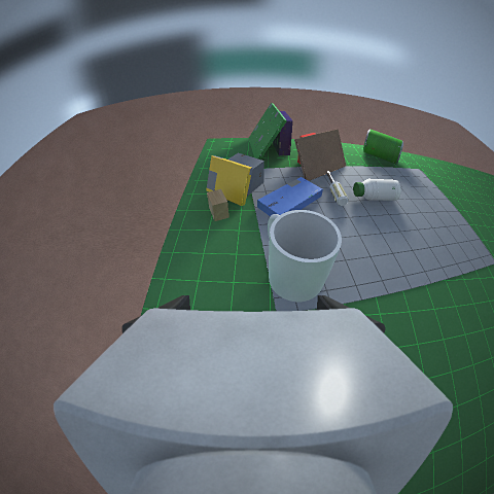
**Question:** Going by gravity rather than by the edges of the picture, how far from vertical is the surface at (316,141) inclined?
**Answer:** Around 29°

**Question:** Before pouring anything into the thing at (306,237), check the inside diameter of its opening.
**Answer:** Around 7.9 centimeters

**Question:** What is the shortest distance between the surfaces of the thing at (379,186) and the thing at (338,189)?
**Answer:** Around 2.5 centimeters

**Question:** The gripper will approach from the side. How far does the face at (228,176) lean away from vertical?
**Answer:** Around 22°

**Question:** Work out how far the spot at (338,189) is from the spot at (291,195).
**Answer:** Around 9.9 centimeters

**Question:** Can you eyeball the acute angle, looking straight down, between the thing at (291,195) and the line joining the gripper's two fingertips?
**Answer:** Around 41°

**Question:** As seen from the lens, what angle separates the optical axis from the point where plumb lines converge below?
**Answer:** Around 41°

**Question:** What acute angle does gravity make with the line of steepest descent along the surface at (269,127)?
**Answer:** Around 31°

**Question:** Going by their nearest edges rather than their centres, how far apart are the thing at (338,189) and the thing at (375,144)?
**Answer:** Around 19.4 centimeters

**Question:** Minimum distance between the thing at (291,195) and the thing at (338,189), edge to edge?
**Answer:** Around 2.0 centimeters

